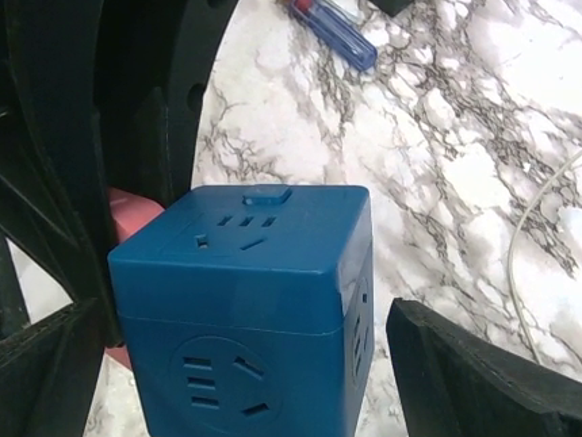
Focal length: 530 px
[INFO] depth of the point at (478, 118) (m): 0.446
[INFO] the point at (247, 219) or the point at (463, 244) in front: point at (247, 219)
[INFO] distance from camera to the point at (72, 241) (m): 0.161
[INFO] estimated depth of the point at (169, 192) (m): 0.171
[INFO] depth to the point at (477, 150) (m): 0.434
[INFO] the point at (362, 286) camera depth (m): 0.145
